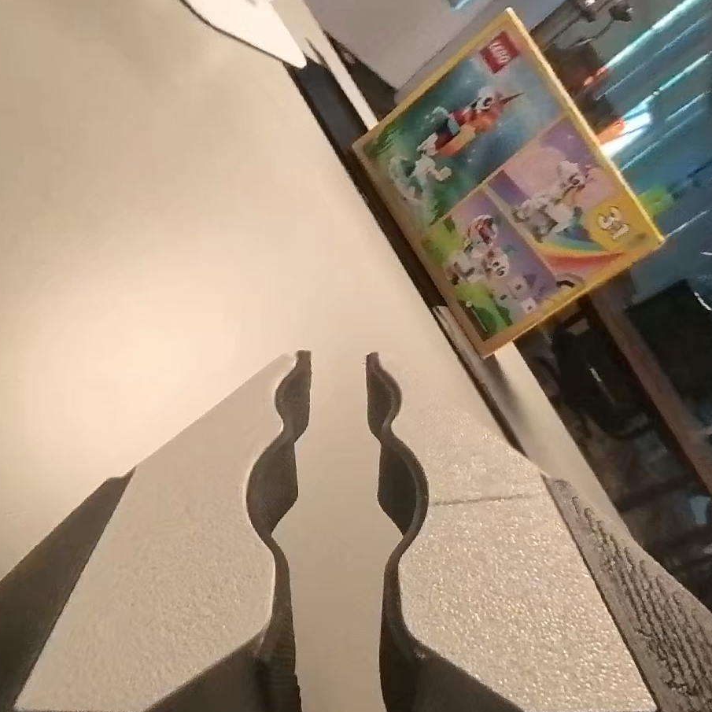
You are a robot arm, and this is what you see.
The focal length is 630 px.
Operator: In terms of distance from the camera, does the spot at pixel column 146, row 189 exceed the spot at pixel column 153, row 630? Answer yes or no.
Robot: Yes
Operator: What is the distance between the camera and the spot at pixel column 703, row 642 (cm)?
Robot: 6.9
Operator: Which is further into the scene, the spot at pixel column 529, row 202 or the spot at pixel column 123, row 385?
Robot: spot at pixel column 529, row 202
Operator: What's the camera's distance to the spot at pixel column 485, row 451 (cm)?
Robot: 10.1
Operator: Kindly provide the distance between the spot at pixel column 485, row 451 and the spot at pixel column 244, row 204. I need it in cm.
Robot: 23.6
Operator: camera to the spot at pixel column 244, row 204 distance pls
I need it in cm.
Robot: 30.8
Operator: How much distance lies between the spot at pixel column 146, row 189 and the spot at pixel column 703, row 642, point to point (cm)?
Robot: 23.4
